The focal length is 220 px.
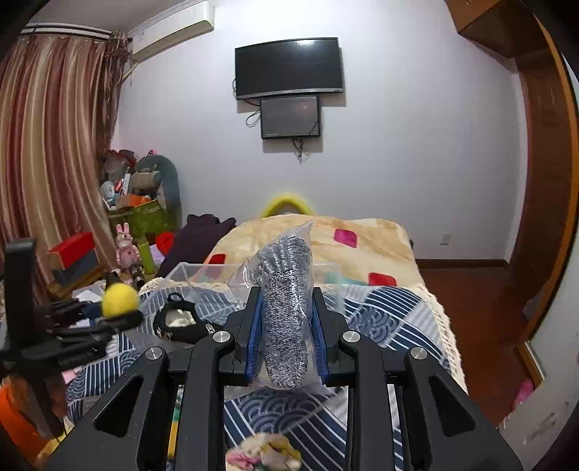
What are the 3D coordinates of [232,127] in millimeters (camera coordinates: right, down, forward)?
(-369, -821, 1451)

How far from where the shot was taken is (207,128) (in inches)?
58.20

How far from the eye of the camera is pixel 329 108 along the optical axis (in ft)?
4.22

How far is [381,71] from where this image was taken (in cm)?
109.7

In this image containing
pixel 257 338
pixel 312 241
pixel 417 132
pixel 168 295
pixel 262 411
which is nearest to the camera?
pixel 257 338

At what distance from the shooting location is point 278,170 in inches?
60.12

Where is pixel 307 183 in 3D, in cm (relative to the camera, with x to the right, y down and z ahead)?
(16.5, -40.3, 152.9)

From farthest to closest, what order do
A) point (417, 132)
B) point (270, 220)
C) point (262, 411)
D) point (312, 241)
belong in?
point (417, 132) → point (270, 220) → point (312, 241) → point (262, 411)

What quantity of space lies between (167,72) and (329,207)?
70.42 inches

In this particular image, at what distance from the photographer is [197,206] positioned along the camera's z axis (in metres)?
1.75

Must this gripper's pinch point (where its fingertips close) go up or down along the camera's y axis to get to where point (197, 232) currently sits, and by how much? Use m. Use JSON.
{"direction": "up", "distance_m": 0.072}

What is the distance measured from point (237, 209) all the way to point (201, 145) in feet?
1.93

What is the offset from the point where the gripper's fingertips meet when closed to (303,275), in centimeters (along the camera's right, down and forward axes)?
(1.0, -1.8, -1.2)

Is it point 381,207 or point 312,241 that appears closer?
point 312,241

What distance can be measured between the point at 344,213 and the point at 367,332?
54.71 inches

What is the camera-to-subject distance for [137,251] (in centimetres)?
98.8

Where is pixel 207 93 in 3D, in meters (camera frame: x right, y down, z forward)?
(-0.578, -1.115, 1.364)

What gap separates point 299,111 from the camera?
127.2 centimetres

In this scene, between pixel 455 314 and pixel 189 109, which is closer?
pixel 455 314

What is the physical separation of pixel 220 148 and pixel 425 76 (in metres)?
1.64

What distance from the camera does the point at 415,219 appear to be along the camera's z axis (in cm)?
146.8

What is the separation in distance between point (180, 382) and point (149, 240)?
1.46 meters

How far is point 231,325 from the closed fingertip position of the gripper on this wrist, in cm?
4.3

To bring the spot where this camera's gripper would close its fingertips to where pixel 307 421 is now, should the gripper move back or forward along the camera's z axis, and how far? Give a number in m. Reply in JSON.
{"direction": "forward", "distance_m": 0.038}

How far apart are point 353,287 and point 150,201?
161.5cm

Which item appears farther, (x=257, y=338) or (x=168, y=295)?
(x=168, y=295)

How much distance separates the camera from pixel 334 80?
45.39 inches
